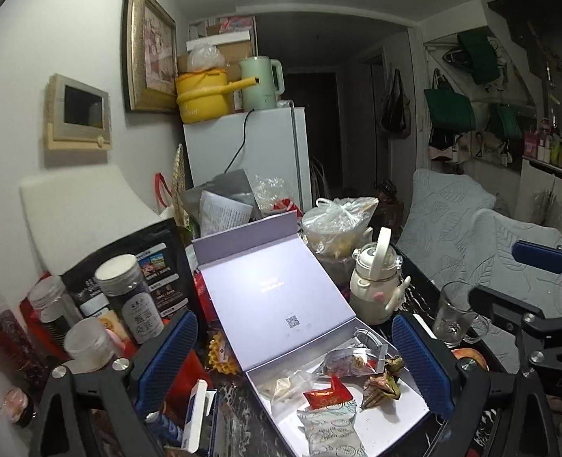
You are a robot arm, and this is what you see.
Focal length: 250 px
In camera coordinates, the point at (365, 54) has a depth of 91 in.
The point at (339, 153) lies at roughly 149 in from the camera.
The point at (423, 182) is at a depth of 35 in.
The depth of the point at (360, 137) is 126 in.
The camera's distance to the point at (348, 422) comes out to 10 in.
